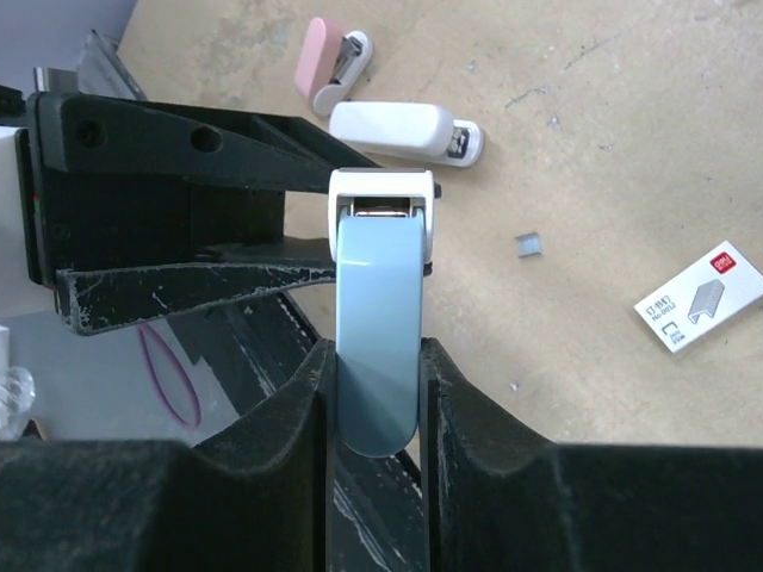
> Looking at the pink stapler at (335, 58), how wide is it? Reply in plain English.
The pink stapler at (335, 58) is approximately 4.6 cm in width.
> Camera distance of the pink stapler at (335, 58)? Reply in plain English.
The pink stapler at (335, 58) lies at roughly 37.3 cm from the camera.
